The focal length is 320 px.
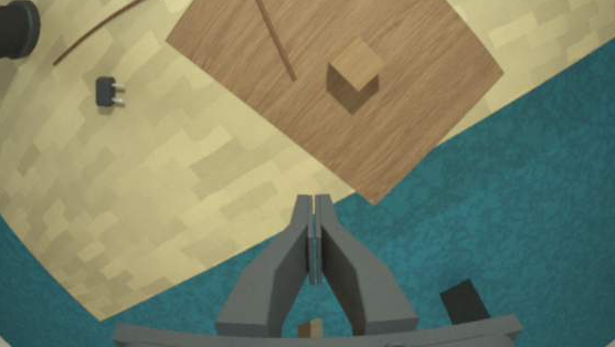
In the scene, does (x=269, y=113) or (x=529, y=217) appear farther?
(x=529, y=217)

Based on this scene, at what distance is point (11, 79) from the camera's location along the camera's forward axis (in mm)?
342

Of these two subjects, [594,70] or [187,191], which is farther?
[594,70]

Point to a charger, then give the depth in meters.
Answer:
(106, 91), 0.342 meters

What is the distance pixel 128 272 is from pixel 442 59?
1.945 feet

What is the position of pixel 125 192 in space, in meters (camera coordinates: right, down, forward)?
(-0.271, 0.028, 0.427)

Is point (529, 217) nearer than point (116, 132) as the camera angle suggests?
No

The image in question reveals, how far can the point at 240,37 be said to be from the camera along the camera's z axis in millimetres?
341

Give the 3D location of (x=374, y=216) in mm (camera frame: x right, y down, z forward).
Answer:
(303, 191, 1422)

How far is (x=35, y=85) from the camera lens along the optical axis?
0.35 metres

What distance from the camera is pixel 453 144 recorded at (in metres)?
1.27

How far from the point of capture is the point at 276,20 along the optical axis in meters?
0.33

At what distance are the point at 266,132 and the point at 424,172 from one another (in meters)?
1.09

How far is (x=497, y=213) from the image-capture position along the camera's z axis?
1.43 meters

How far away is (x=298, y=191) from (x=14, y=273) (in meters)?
2.67

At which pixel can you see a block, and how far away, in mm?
(357, 62), 315 mm

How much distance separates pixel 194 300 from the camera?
1663 mm

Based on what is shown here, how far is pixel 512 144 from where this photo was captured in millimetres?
1272

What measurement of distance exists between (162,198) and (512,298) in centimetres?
219.2
